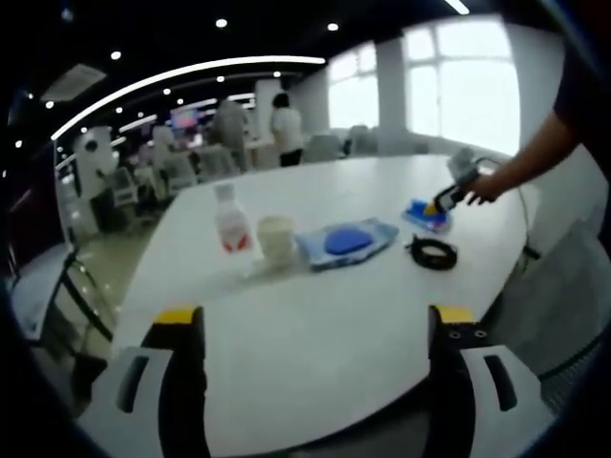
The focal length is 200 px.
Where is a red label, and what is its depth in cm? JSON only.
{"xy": [241, 241], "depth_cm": 31.7}
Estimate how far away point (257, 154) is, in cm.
305.7
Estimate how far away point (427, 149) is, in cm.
242.0
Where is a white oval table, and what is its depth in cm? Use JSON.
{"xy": [315, 324], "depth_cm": 25.9}
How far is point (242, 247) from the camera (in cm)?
32.3
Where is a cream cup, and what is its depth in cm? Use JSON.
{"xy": [275, 237], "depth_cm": 33.8}
